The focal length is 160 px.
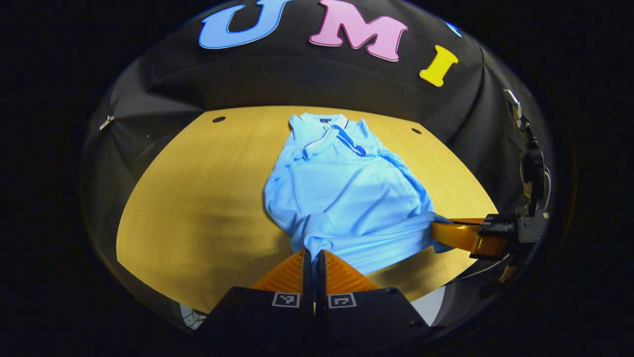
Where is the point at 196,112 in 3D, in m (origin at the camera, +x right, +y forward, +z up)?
(-0.528, 0.491, 0.349)

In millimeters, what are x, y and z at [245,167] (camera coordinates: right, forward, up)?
(-143, 302, 33)

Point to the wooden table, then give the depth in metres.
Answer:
(198, 199), 0.229 metres

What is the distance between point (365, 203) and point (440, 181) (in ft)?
0.93

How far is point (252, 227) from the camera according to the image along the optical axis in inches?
8.35

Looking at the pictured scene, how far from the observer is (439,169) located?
38.9 centimetres

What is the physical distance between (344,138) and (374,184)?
0.18m

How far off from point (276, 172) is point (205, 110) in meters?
0.59

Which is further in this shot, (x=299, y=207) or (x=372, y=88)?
(x=372, y=88)

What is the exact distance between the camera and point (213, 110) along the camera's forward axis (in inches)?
20.87

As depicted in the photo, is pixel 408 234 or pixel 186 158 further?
pixel 186 158

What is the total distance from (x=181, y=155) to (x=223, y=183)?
0.21m

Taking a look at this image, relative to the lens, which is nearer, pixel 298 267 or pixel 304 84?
pixel 298 267

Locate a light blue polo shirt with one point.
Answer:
(342,194)

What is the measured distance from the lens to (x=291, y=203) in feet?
0.82

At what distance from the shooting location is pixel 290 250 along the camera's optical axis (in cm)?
19.5

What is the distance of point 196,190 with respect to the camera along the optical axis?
24.1 centimetres

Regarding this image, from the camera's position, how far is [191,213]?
0.20 meters

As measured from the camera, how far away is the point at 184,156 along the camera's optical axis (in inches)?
11.92
